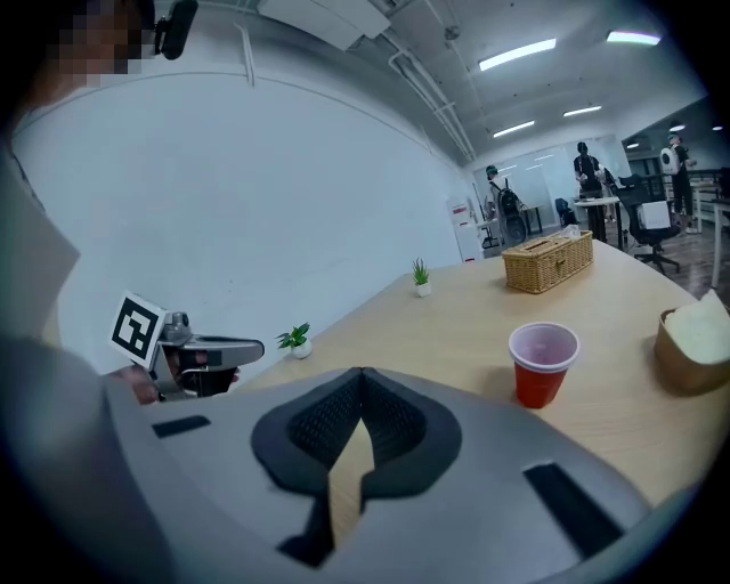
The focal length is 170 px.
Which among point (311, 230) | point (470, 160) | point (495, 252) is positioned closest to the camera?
point (311, 230)

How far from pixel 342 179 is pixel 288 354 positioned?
0.893 m

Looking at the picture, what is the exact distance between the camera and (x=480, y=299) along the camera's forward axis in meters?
0.414

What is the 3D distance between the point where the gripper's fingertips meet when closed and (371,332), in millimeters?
386

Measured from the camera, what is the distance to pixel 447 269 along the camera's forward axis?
0.802 metres

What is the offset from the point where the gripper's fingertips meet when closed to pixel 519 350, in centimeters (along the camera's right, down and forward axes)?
(18.7, 2.2, 4.6)

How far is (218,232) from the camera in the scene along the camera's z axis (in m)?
0.445

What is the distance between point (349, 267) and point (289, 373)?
53.3 cm

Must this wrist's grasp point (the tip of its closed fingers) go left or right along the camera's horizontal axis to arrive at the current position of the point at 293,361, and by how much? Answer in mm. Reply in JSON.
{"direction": "left", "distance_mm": 203}

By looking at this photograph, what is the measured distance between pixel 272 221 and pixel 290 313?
1.142ft

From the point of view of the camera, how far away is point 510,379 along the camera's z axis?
17.6cm

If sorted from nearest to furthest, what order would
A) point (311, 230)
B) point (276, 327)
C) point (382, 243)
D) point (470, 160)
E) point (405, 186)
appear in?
point (276, 327), point (311, 230), point (382, 243), point (405, 186), point (470, 160)

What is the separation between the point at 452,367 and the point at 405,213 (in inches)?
49.90

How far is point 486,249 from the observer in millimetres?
3389

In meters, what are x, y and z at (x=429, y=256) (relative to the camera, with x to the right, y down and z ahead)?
(0.581, -0.270, 1.479)

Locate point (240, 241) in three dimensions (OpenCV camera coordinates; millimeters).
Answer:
(-418, -150, 493)

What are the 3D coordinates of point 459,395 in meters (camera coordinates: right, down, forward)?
(0.045, 0.052, 0.068)

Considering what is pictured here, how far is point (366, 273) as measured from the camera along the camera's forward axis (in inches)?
34.83

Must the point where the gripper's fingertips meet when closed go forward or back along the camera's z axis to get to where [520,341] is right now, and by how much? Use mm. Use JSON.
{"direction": "forward", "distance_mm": 47}

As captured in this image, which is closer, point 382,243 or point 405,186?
point 382,243

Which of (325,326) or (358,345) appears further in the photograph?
(325,326)

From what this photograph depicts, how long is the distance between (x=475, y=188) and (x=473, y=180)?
236mm

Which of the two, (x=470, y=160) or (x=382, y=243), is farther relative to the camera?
(x=470, y=160)

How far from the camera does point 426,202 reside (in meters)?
1.654

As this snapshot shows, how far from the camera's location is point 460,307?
42.3cm

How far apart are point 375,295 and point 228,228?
66.5cm

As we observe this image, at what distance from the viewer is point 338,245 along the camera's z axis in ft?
2.562
